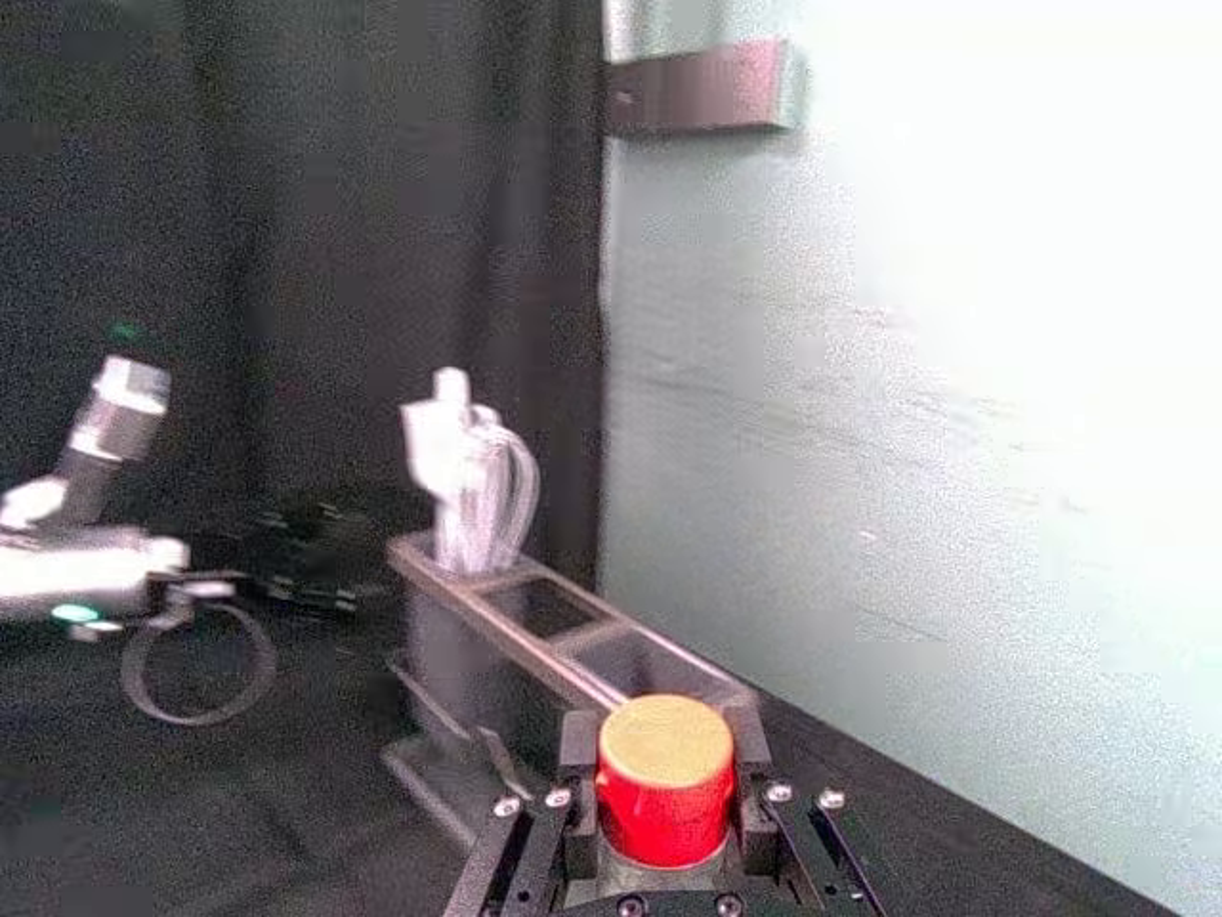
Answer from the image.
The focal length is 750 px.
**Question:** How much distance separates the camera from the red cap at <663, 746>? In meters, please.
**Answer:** 0.137

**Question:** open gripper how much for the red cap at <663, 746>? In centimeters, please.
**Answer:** 2.4

